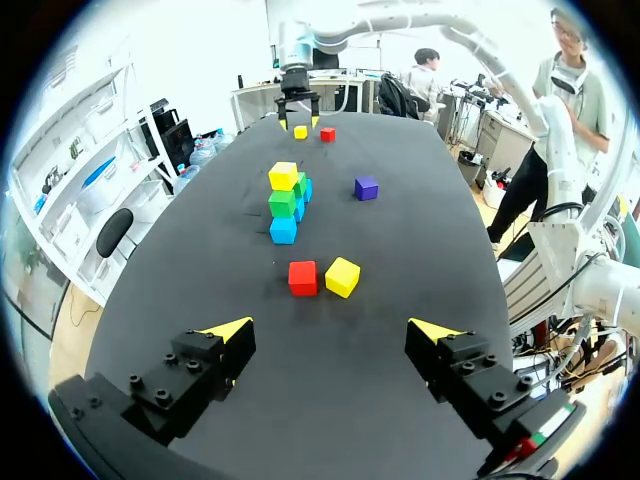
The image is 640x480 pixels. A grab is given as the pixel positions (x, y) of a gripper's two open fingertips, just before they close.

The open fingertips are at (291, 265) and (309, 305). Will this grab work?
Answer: Yes

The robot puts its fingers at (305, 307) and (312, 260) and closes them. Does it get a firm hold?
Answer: Yes

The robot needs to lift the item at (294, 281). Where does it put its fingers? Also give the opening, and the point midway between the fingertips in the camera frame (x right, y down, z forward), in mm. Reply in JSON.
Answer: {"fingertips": [[305, 258], [311, 310]], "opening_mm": 75, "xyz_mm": [-26, 47, 257]}

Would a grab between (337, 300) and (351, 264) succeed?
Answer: Yes

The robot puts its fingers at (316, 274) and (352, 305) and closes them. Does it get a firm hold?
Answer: No

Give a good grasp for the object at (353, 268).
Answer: [[324, 271], [361, 291]]

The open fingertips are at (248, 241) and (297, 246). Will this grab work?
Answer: No

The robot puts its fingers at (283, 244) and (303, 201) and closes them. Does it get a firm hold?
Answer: No

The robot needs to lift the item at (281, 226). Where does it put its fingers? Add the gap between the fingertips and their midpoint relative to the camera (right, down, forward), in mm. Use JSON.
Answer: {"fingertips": [[267, 179], [313, 182]], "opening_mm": 77, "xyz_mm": [-61, -97, 305]}

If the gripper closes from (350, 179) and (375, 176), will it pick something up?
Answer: No

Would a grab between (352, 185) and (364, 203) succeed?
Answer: Yes

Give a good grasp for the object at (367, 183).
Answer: [[353, 182], [379, 203]]

